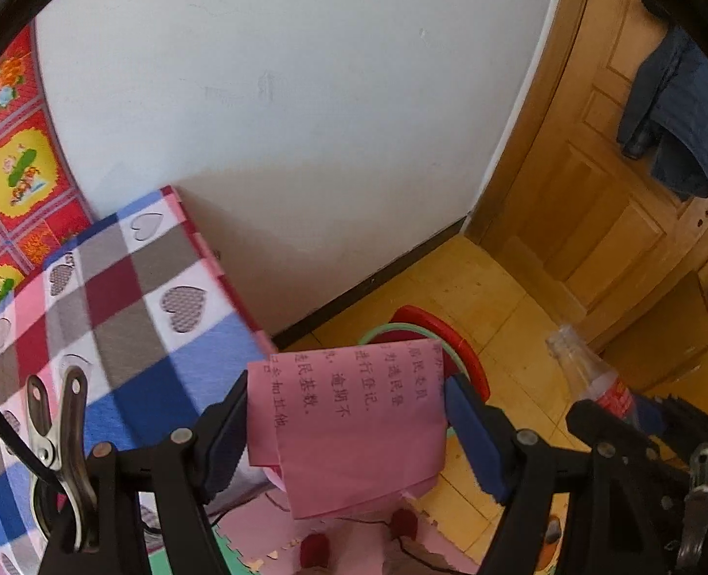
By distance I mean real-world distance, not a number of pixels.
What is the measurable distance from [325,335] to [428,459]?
1037mm

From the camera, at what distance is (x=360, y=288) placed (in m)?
1.175

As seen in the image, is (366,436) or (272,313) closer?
(366,436)

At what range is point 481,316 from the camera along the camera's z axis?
126.4 centimetres

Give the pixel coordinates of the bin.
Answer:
[443,337]

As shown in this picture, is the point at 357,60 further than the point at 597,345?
No

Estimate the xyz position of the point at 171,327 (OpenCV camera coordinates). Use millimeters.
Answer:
(-173, 36, 244)

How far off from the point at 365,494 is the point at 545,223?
4.695 feet

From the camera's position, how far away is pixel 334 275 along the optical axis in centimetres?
96.7

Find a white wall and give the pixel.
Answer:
[292, 110]

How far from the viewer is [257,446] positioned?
90mm

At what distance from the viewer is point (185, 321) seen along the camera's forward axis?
250 millimetres

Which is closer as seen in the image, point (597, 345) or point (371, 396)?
point (371, 396)

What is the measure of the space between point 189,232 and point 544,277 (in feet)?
4.910

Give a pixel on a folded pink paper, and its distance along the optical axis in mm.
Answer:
(350,418), 97 mm

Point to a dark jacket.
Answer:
(677, 110)

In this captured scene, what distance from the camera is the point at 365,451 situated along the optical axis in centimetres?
9.4

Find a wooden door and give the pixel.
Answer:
[609, 198]

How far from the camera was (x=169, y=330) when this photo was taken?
24.2 centimetres

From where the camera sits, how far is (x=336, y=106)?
49.8 centimetres

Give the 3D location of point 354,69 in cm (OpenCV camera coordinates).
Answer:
(0.0, -40.8, 45.2)

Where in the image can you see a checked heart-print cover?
[121, 315]

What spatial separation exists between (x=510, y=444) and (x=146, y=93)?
471 mm
